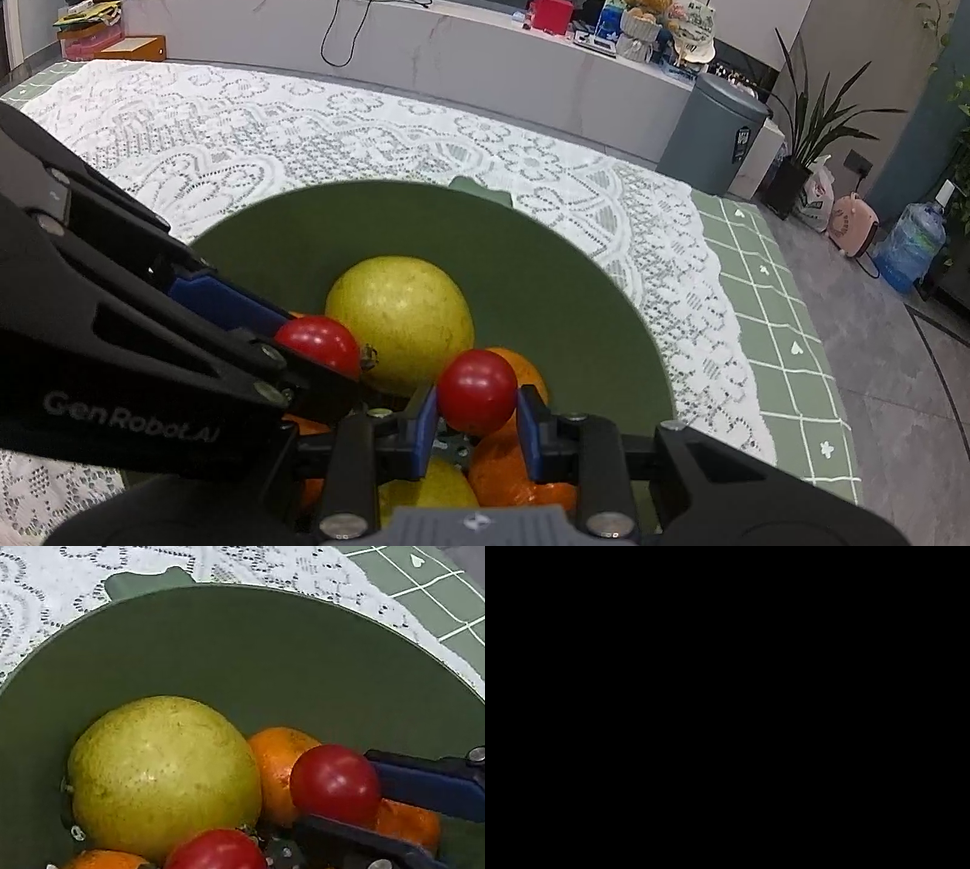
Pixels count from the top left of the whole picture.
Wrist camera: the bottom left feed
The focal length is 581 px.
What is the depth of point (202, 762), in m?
0.192
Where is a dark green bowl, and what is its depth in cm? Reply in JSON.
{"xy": [296, 644], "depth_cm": 23.1}
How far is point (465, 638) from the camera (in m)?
0.381
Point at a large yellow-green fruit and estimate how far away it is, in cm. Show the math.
Position in the image: (165, 776)
Opposite edges: (72, 812), (246, 740)
Size in pixels = sqrt((246 - 72)^2 + (812 - 740)^2) = 188 px
Real size ≈ 6.6 cm
Depth = focal length * real size / size in pixels = 581 * 6.6 / 188 = 20.4 cm
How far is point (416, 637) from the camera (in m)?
0.366
